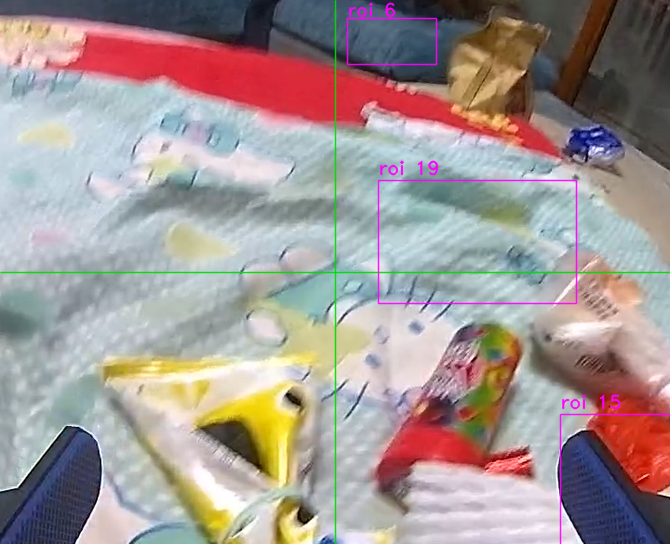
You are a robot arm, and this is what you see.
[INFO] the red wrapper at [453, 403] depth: 20.5 centimetres.
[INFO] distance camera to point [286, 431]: 16.9 centimetres.
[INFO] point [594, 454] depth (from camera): 9.6 centimetres.
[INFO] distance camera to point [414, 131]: 49.0 centimetres.
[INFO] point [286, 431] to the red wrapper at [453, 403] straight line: 6.9 centimetres.
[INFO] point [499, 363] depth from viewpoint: 22.8 centimetres.
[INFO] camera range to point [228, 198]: 29.3 centimetres.
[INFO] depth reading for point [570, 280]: 26.1 centimetres.
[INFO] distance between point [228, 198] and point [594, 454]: 23.4 centimetres.
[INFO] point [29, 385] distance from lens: 18.1 centimetres.
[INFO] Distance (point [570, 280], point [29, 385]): 24.0 centimetres.
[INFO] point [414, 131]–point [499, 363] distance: 30.8 centimetres.
